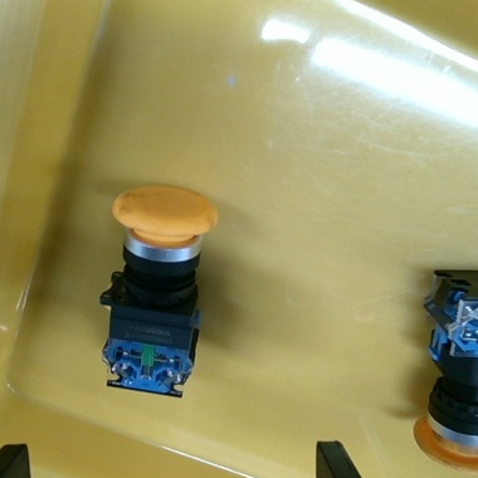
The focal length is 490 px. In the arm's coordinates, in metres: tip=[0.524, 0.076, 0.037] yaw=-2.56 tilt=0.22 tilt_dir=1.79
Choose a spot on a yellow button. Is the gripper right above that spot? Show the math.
Yellow button: pixel (167, 215)
Spot straight below the gripper: (185, 390)
Gap right in the image ≈ -0.004 m
Gap up in the image ≈ 0.073 m
Image right, in the arm's axes = (cos(yaw), sin(yaw)) = (cos(-2.56), sin(-2.56)) = (-0.836, -0.549)
Image up, in the arm's axes = (-sin(yaw), cos(yaw)) = (0.549, -0.836)
Move = gap right · image right + gap up · image up = -0.004 · (-0.836, -0.549) + 0.073 · (0.549, -0.836) = (0.043, -0.059) m
Goal = tip + move = (0.524, 0.076) + (0.043, -0.059) = (0.567, 0.017) m
Distance to move = √(0.043² + (-0.059)²) = 0.073 m
Lined up (within 0.02 m)? 0.073 ≥ 0.02, so no
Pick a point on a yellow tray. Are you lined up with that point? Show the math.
Yellow tray: pixel (383, 127)
Spot straight below the gripper: (185, 390)
Gap right in the image ≈ 0.076 m
Gap up in the image ≈ 0.102 m
Image right, in the arm's axes = (cos(yaw), sin(yaw)) = (cos(-2.56), sin(-2.56)) = (-0.836, -0.549)
Image up, in the arm's axes = (-sin(yaw), cos(yaw)) = (0.549, -0.836)
Move = gap right · image right + gap up · image up = 0.076 · (-0.836, -0.549) + 0.102 · (0.549, -0.836) = (-0.008, -0.127) m
Goal = tip + move = (0.524, 0.076) + (-0.008, -0.127) = (0.516, -0.051) m
Distance to move = √((-0.008)² + (-0.127)²) = 0.127 m
Lined up (within 0.02 m)? 0.127 ≥ 0.02, so no
